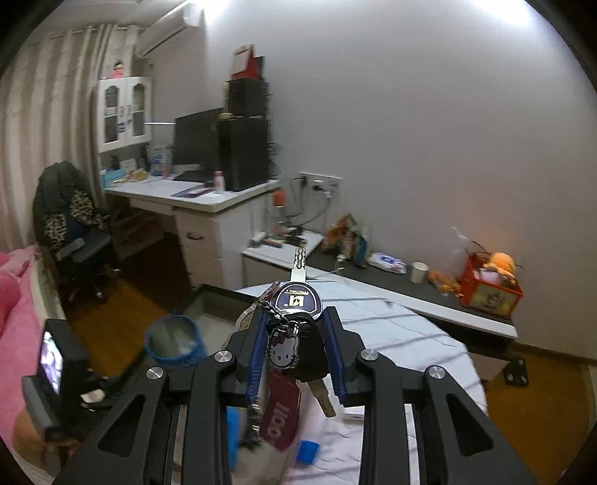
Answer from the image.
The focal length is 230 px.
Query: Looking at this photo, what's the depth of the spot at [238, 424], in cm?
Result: 21
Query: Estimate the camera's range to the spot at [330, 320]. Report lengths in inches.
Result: 4
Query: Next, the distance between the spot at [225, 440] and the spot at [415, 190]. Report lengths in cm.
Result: 112
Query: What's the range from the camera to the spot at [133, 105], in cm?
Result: 130
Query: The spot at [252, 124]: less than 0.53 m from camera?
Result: No.
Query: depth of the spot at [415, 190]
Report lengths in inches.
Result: 37
